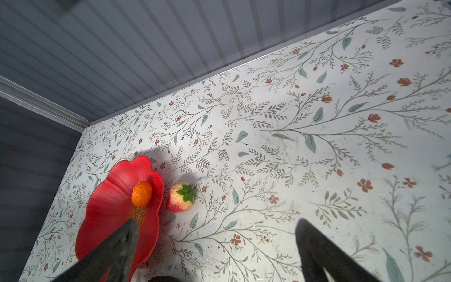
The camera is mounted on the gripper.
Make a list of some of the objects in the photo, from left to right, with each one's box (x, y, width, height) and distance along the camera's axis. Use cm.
red bowl: [75, 156, 89, 125], 40.9 cm
orange toy fruit: [131, 181, 22, 26], 35.1 cm
toy strawberry: [166, 183, 30, 30], 29.5 cm

